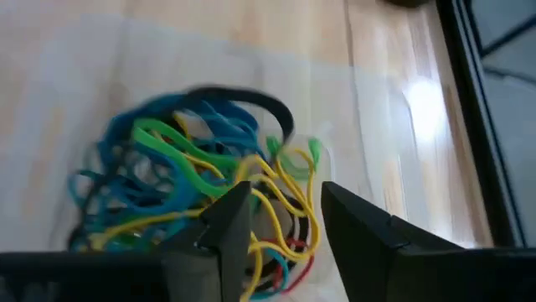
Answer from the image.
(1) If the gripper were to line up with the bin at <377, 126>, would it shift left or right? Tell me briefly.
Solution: Right.
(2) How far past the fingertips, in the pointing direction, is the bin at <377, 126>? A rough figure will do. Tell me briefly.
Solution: Something like 6 in.
